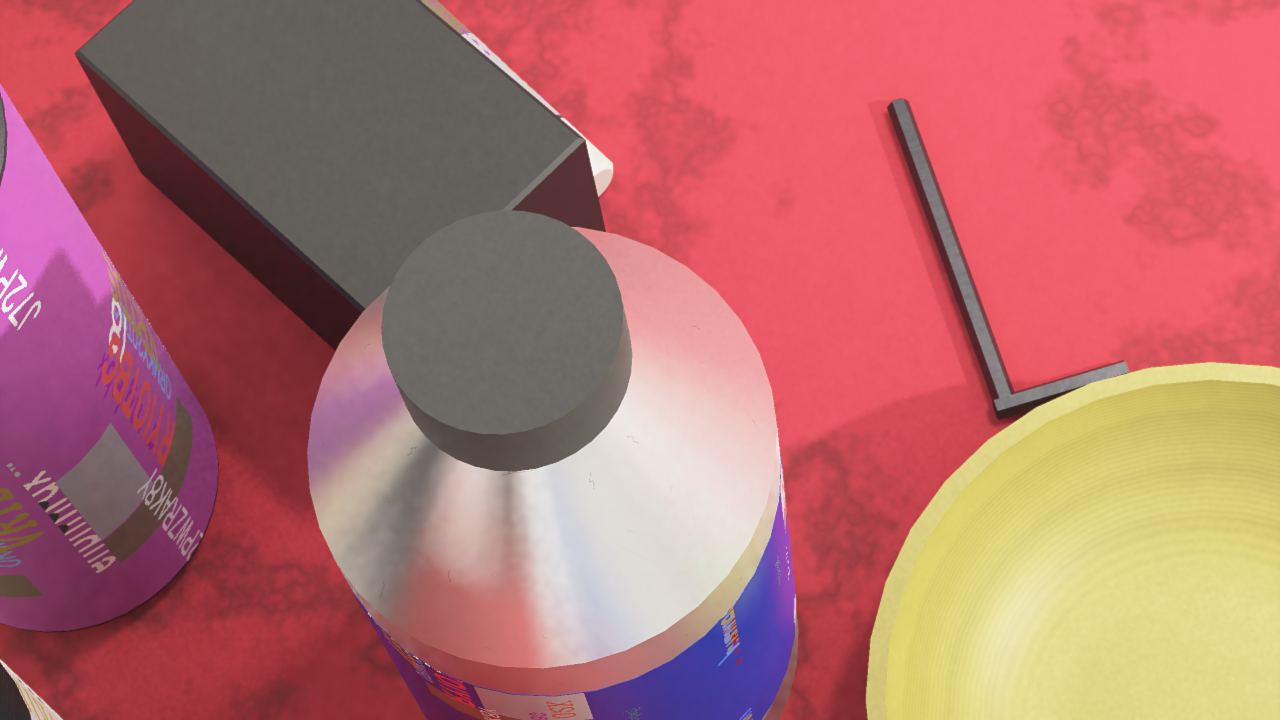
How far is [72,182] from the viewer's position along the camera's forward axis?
50.9 cm

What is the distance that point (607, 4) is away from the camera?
0.51 metres

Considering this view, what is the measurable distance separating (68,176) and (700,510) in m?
0.19

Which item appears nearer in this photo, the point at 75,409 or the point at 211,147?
the point at 75,409

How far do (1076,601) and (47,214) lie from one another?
0.18m

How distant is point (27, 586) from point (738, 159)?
0.480ft

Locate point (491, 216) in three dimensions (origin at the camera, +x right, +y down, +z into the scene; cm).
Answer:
(-1.9, -1.8, 34.8)

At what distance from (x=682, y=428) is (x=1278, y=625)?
13.9 cm

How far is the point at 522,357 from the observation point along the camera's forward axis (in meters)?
0.34

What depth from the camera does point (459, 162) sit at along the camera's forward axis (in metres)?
0.45

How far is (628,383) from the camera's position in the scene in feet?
1.16

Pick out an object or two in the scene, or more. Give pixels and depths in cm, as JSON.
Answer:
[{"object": "block", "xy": [329, 137], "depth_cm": 45.5}, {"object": "bottle", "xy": [559, 482], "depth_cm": 35.3}]

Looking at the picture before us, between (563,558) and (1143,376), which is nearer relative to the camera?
(563,558)

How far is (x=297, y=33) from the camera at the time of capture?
0.46 m

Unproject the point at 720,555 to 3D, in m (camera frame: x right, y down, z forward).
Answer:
(0.011, 0.026, 0.370)

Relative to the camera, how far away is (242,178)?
0.45 m

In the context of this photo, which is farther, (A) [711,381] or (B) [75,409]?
(B) [75,409]

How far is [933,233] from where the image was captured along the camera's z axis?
0.49 m
